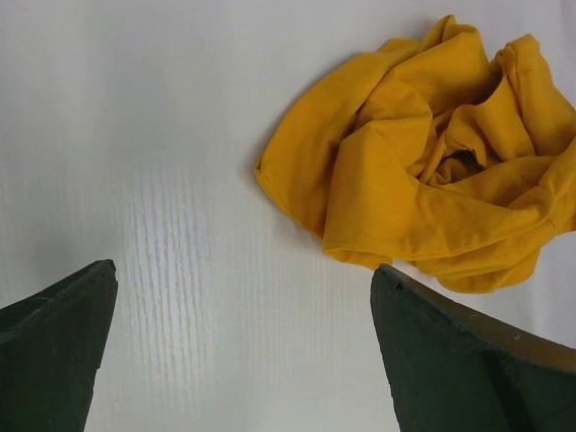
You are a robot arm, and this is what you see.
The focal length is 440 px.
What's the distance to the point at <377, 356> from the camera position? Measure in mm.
331
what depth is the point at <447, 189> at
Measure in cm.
30.7
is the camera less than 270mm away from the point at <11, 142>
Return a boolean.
true
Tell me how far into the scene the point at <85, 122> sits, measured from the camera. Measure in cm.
19.6
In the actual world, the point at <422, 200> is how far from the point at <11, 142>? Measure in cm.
23.5
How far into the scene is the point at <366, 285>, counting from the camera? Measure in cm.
32.1
